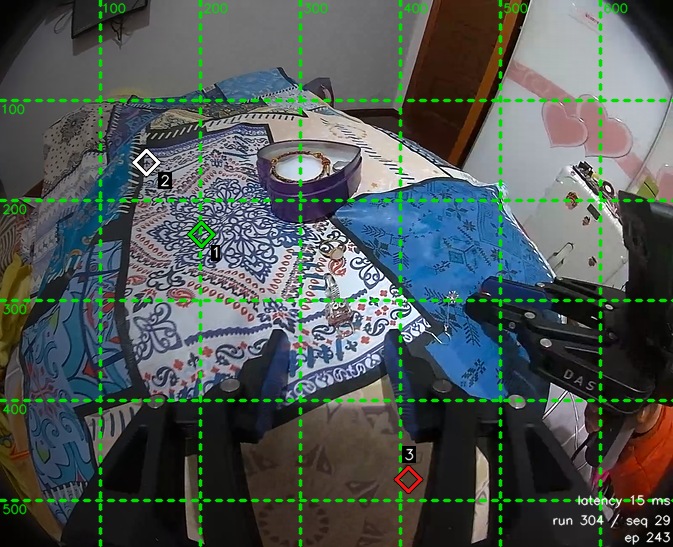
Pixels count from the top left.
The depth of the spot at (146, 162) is 8.6 in.
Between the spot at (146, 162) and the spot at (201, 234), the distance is 6.0 in.
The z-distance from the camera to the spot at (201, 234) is 7.2 in.
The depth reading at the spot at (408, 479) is 3.4 in.
